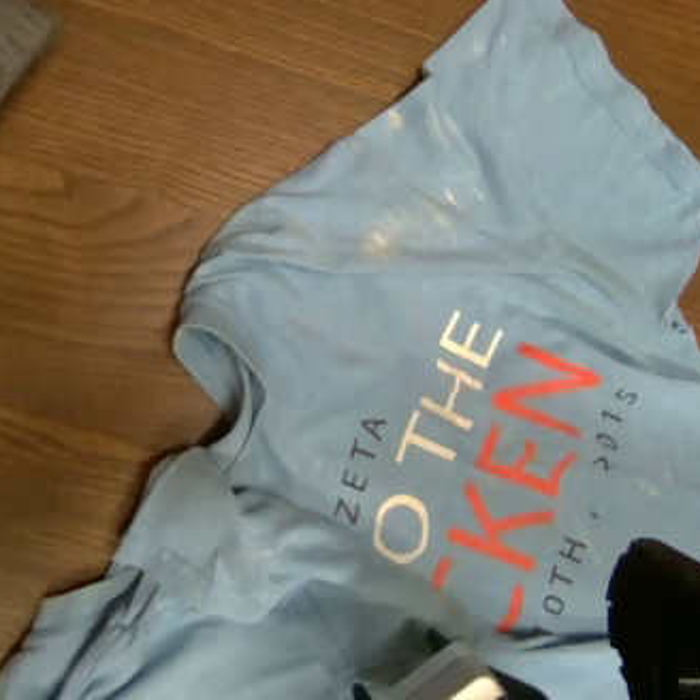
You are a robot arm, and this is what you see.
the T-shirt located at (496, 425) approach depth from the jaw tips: 25 cm
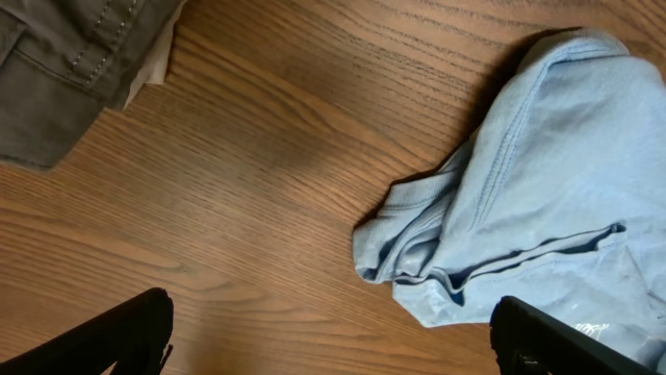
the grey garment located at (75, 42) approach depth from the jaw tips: 6 cm
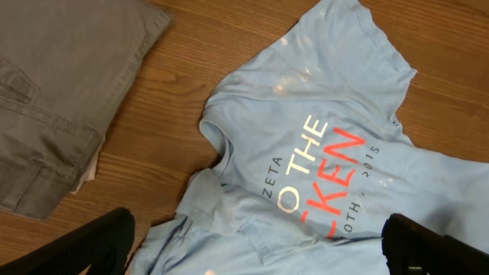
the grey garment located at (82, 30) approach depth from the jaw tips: 21 cm
